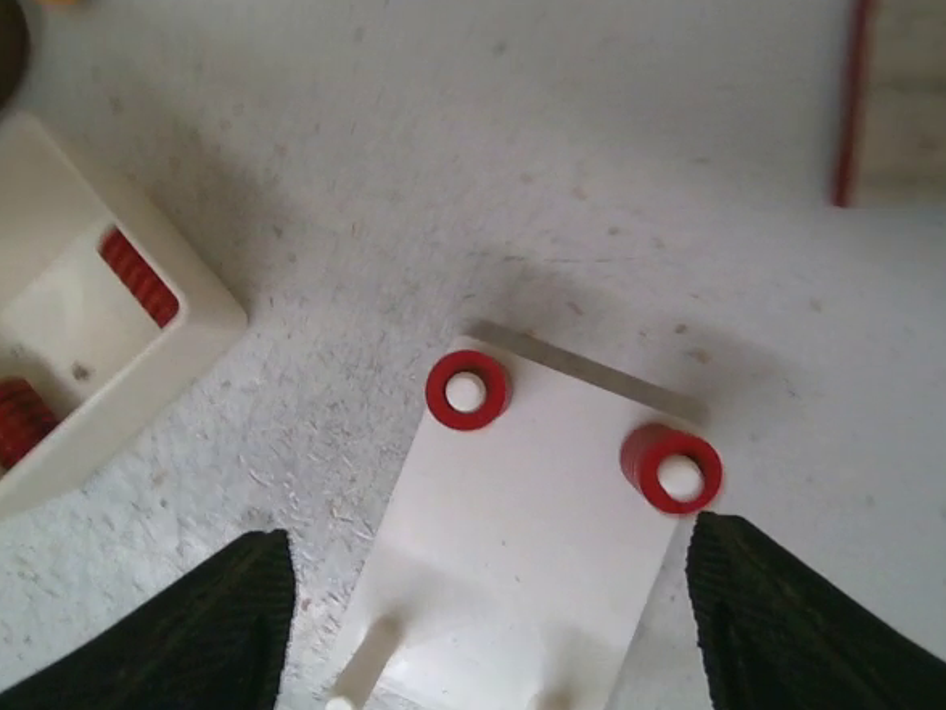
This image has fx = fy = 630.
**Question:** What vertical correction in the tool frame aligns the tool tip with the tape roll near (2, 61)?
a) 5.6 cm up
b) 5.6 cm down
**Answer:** a)

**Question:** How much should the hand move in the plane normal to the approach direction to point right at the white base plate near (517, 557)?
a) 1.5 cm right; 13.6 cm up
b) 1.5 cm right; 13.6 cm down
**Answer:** b)

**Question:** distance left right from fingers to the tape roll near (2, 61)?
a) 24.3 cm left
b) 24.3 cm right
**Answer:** a)

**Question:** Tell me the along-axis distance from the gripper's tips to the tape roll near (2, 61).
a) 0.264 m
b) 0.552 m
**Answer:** a)

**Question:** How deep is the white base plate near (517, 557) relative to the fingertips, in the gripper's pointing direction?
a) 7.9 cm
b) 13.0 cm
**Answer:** b)

